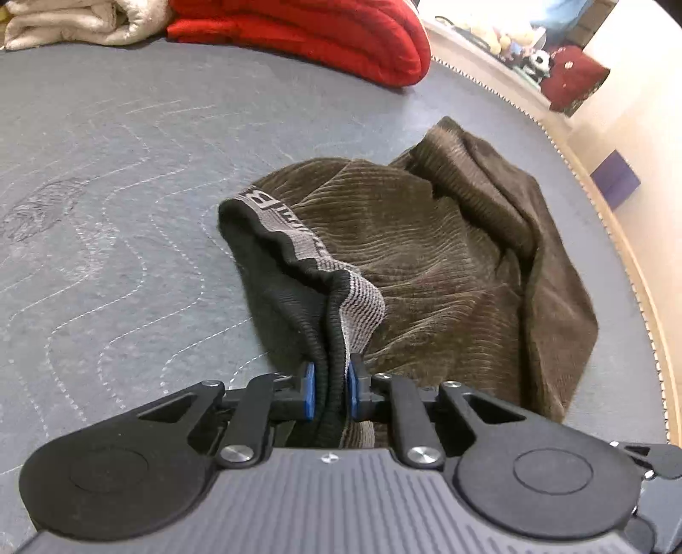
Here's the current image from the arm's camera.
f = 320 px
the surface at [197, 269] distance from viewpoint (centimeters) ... 28.2
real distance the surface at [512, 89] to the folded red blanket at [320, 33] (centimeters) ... 108.3
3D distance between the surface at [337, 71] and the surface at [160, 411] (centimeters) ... 76.3
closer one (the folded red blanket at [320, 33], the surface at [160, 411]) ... surface at [160, 411]
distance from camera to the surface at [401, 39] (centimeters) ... 52.6
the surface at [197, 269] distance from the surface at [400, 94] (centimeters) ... 65.5
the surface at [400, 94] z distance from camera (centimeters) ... 65.4
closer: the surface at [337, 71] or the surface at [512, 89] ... surface at [337, 71]
